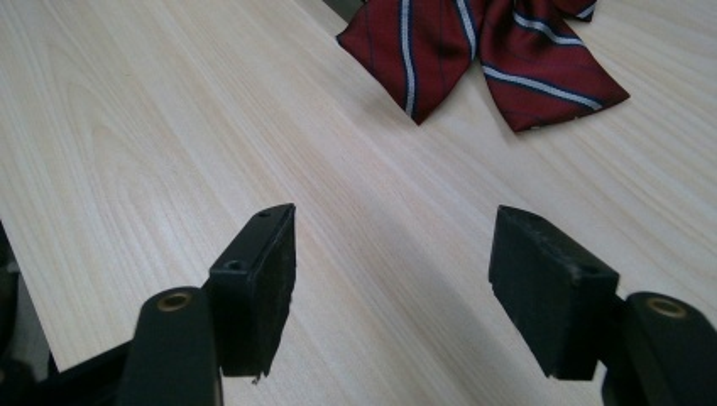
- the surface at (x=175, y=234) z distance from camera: 19.1 cm
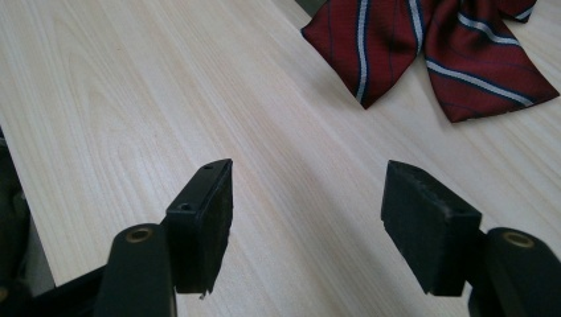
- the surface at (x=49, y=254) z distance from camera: 17.7 cm
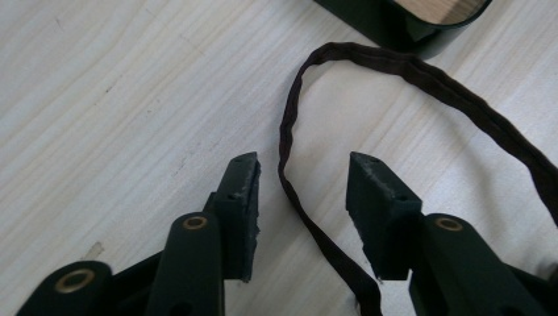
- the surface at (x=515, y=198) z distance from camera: 12.9 cm
